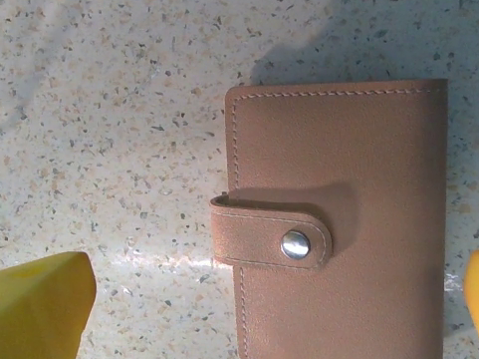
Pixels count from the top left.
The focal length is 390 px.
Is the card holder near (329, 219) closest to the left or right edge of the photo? Right
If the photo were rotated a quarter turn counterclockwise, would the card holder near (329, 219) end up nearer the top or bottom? Top
